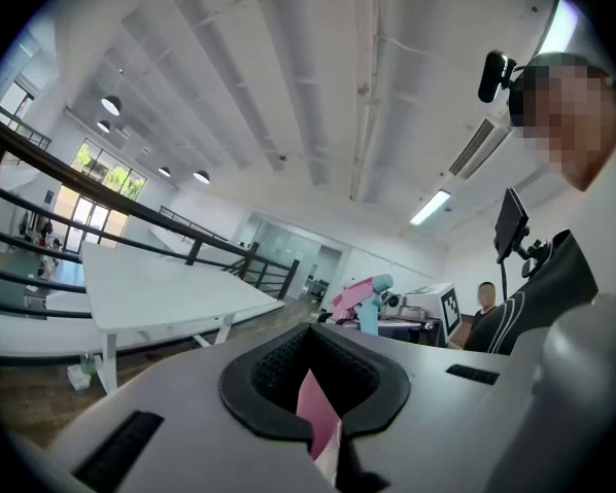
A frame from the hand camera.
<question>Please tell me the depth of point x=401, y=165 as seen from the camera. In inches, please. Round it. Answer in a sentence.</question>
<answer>From where the picture was taken, point x=401, y=165 is about 101 inches away.</answer>
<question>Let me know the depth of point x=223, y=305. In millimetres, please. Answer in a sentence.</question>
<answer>The camera is separated from point x=223, y=305 by 770 millimetres.</answer>
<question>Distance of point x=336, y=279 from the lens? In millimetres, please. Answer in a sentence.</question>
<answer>Point x=336, y=279 sits 5765 millimetres from the camera.</answer>
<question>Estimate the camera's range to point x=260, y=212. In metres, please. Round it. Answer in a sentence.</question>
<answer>In camera coordinates, point x=260, y=212 has a depth of 4.67 metres.</answer>
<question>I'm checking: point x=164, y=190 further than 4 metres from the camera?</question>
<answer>yes</answer>
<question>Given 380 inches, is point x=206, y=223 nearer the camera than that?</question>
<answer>yes</answer>
